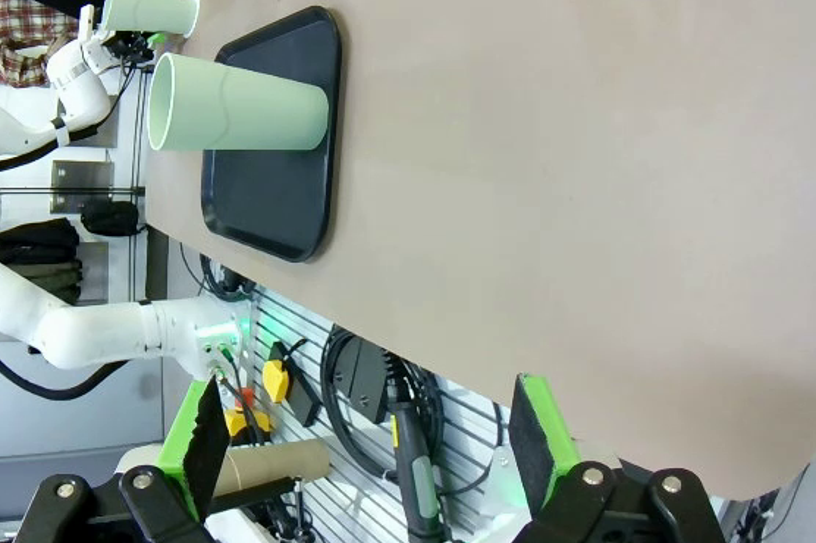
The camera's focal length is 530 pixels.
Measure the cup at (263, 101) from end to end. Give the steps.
Real size ~ 17.3 cm
Edges: (148, 101), (328, 101)
Size in pixels = 328 - 148 = 180 px
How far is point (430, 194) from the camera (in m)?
0.397
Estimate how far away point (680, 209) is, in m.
0.242
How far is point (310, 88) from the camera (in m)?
0.496
